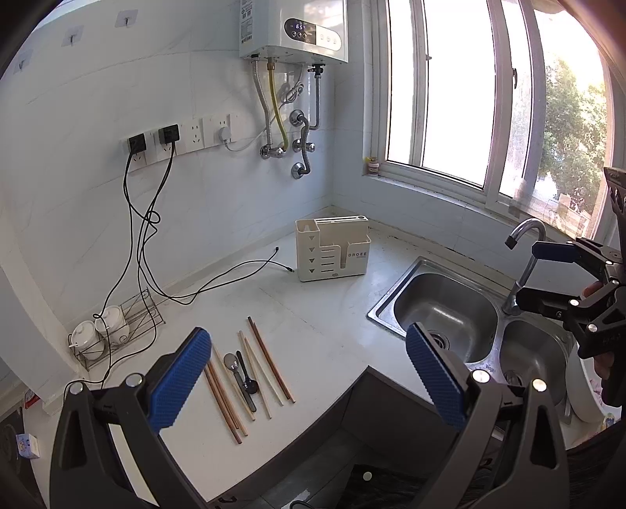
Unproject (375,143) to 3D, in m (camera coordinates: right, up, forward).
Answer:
(0.273, 0.490, 0.878)

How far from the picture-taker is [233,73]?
1.668ft

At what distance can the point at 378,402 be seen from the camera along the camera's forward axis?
57.7cm

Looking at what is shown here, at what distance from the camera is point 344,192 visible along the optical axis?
1.030m

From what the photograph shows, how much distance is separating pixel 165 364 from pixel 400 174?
985 mm

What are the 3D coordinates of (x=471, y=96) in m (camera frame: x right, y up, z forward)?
(0.584, 0.600, 0.559)

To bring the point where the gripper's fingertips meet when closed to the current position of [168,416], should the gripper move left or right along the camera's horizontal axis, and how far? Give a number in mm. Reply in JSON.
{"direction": "left", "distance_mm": 52}

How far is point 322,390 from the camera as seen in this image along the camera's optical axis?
1.439ft

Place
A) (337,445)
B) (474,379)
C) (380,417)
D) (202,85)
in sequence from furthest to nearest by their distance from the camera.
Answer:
(337,445) > (380,417) > (202,85) > (474,379)

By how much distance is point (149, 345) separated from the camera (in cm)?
50.9

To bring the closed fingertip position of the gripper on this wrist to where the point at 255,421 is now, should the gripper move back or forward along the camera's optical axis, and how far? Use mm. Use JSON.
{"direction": "forward", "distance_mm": 249}

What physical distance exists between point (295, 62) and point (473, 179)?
0.766 metres

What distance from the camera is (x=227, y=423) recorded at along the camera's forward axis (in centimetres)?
37.2

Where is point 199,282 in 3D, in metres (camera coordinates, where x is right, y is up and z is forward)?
(-0.356, -0.063, 0.722)

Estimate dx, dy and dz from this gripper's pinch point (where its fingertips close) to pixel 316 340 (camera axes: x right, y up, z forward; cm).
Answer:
(1.6, -14.7, 41.5)

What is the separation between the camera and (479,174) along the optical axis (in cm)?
69.1

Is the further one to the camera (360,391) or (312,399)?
(360,391)

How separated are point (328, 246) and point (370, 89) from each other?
2.180ft

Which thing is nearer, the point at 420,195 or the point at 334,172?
the point at 420,195

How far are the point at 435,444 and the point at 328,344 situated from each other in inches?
19.96

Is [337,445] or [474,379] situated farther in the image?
[337,445]

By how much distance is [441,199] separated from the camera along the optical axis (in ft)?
2.420

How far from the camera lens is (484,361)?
45.2 cm

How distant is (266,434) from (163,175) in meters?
0.646

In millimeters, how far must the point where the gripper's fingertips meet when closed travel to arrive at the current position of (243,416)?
389

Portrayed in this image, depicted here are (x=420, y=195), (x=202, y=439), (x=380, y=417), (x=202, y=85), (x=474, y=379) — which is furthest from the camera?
(x=420, y=195)

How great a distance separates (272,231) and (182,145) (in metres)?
0.476
